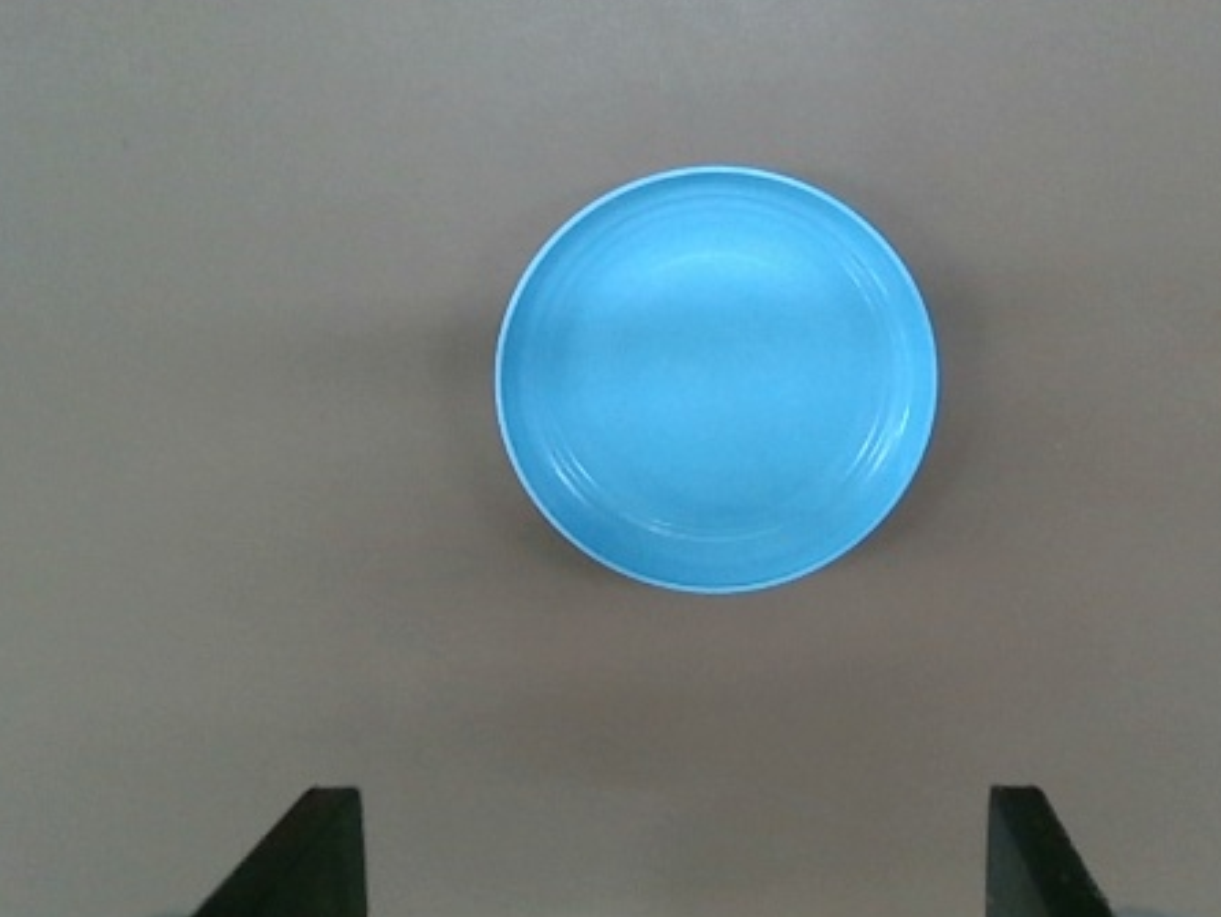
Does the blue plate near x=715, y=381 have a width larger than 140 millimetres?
yes

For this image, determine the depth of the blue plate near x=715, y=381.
490 millimetres

